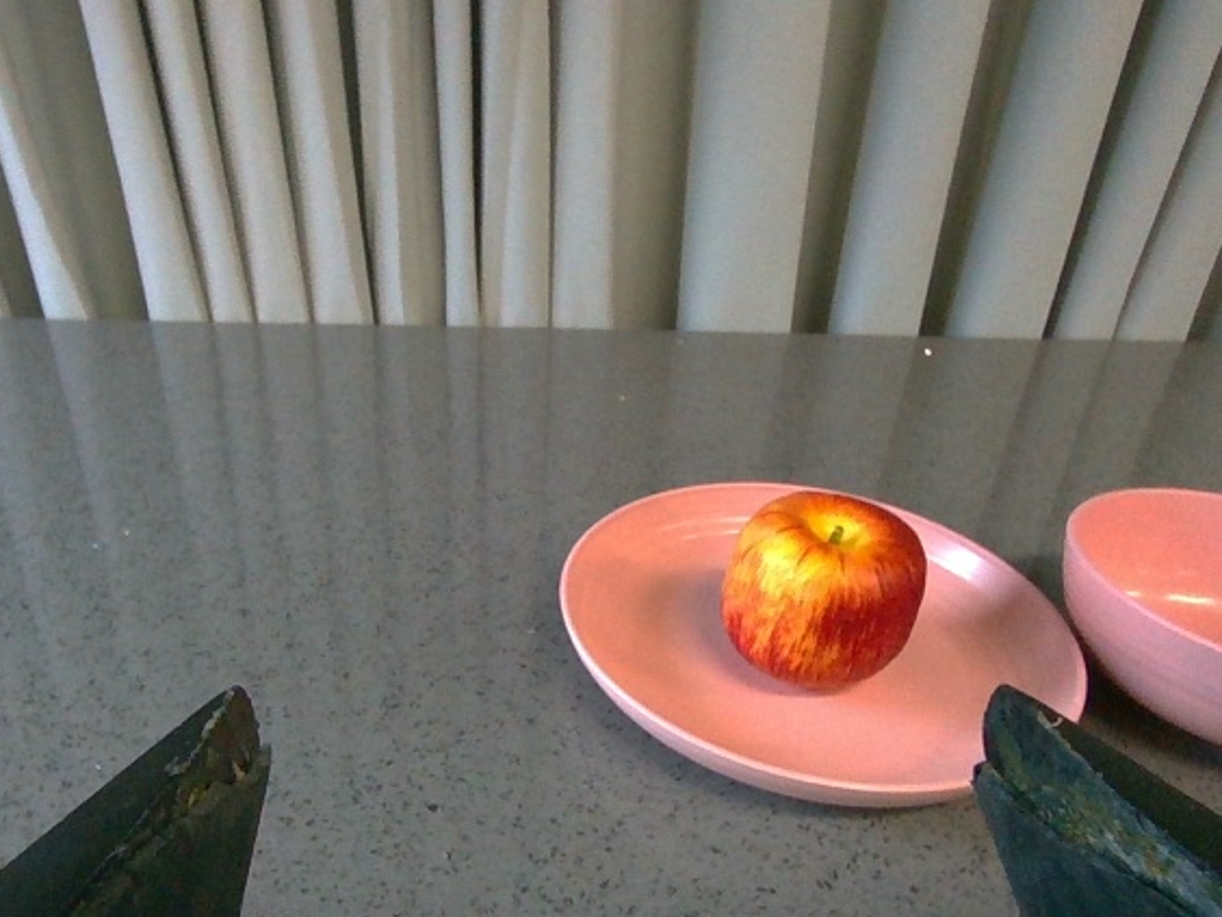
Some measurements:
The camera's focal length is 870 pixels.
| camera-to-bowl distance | 14.4 inches |
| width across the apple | 2.6 inches |
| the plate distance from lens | 12.0 inches |
